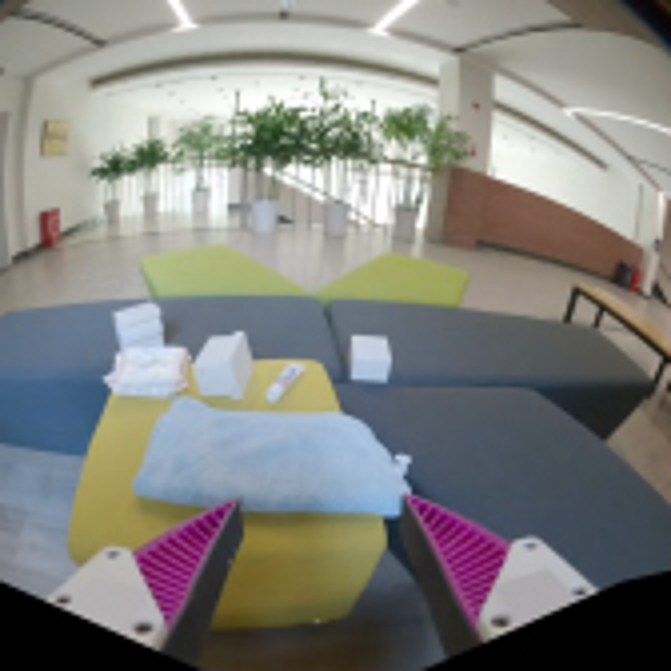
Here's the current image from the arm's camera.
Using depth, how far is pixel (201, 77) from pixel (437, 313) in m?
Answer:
7.11
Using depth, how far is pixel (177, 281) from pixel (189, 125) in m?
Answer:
5.45
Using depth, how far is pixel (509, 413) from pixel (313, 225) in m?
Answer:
4.60
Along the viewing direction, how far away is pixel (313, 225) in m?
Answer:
4.89
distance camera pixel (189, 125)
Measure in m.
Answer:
4.93
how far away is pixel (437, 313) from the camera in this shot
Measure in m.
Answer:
1.13
